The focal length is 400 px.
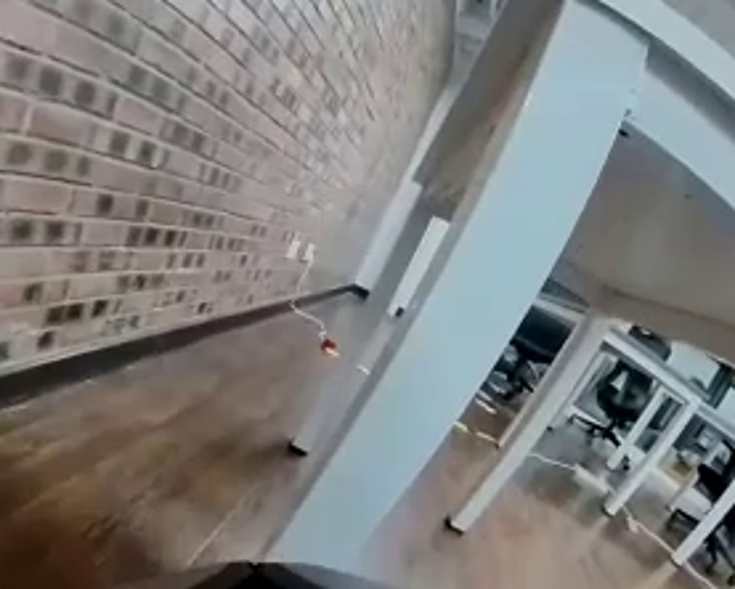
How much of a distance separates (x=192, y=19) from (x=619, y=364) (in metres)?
3.81

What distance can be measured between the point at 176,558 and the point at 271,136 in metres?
1.18

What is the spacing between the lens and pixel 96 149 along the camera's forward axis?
0.60 metres

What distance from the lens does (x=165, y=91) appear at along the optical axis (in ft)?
2.33

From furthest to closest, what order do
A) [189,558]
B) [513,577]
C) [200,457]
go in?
[513,577] → [200,457] → [189,558]

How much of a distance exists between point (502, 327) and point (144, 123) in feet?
2.55

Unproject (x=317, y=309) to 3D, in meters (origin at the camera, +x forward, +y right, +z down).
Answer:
(2.715, -0.334, 0.094)

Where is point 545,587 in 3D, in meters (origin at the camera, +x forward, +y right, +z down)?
(0.984, 0.569, 0.803)

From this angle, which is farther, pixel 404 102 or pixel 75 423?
pixel 404 102

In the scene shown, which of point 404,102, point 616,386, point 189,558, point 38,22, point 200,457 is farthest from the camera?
point 616,386

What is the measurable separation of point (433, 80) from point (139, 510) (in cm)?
355.7

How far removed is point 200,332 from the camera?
1.33 m

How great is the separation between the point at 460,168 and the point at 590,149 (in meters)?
0.32

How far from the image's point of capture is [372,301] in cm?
97.0

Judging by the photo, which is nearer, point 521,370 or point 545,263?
point 545,263

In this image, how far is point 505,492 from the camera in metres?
1.47

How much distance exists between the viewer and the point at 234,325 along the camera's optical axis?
1612 mm

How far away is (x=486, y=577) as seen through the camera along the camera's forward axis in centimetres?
90.8

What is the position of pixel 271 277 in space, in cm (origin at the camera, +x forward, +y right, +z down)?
(178.6, -42.3, -8.5)

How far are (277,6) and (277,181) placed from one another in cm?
59.7

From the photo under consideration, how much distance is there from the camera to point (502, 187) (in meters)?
0.20

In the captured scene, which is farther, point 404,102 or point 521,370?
point 521,370

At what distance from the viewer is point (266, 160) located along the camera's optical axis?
1258mm
